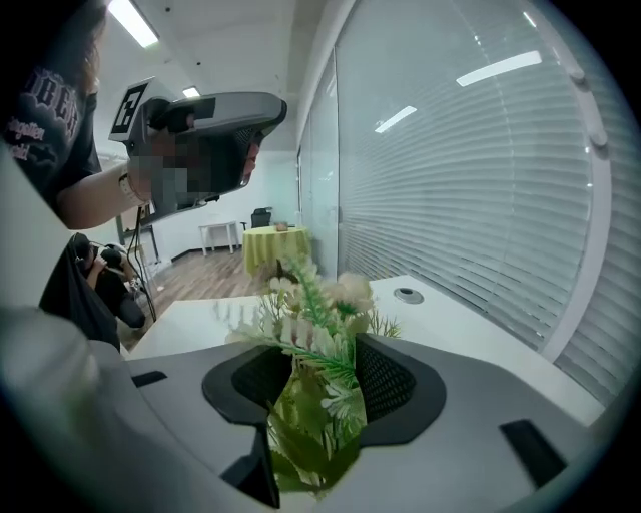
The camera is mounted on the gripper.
farther target (the point at (443, 198), the point at (297, 138)): the point at (297, 138)
the point at (237, 246) depth: 3.48 m
3D dist the point at (297, 138) to the point at (387, 121): 3.22 m
